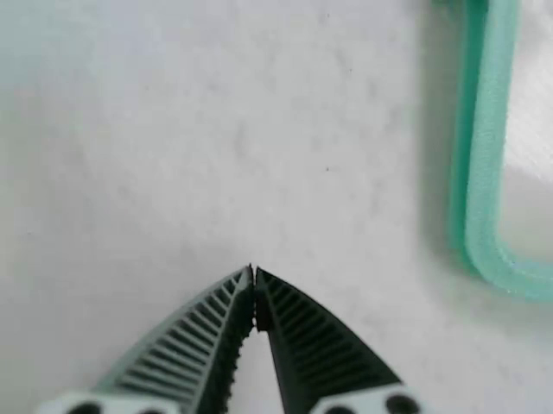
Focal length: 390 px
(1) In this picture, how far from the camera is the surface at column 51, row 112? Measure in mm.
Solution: Roughly 174 mm from the viewpoint.
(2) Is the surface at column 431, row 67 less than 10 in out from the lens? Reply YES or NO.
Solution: YES
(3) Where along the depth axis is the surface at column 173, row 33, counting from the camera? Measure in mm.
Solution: Close to 180 mm.
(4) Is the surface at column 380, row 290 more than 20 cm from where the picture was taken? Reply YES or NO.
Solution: NO
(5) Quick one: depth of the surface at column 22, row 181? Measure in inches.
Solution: Its depth is about 6.6 in.
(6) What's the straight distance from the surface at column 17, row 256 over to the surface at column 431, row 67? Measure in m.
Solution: The distance is about 0.193 m.
